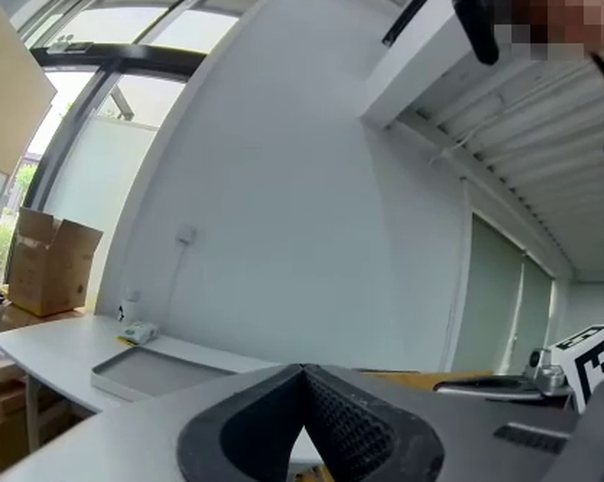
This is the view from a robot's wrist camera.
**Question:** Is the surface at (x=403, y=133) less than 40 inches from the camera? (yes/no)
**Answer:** No.

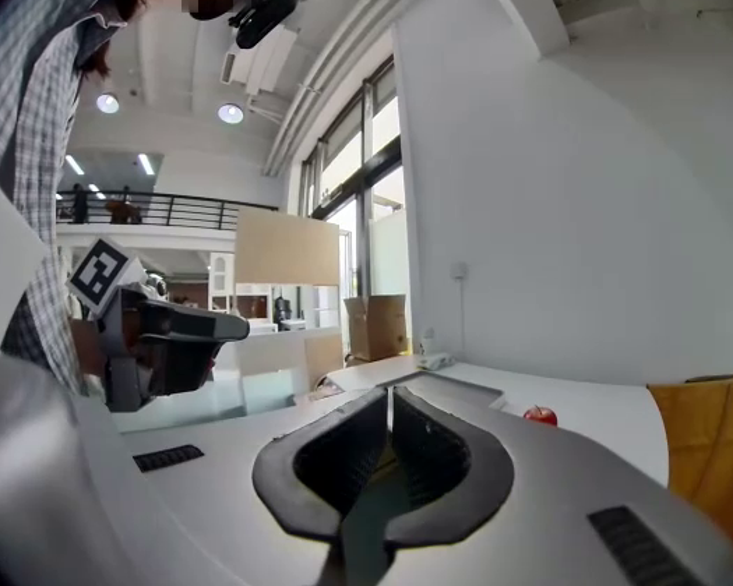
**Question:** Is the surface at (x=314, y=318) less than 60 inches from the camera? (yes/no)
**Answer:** No.

